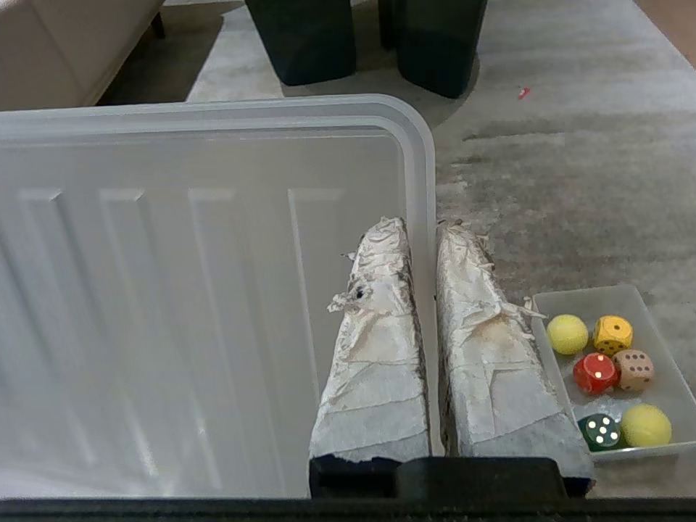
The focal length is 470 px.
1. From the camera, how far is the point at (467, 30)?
Approximately 114 cm
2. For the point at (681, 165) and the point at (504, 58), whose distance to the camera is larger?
The point at (504, 58)
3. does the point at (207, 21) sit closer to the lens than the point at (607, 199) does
No
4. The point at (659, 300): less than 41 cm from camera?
No
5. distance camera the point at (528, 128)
Approximately 120 cm
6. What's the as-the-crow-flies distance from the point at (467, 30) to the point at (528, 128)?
Approximately 29 cm
